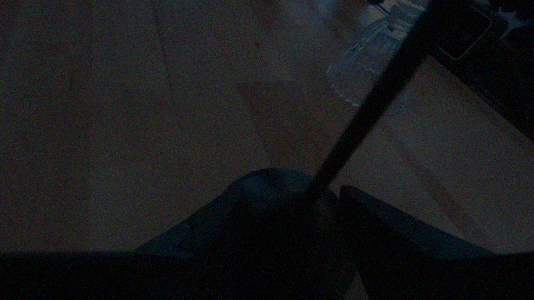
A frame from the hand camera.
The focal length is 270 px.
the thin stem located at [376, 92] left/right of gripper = right
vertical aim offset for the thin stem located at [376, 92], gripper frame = 48mm up
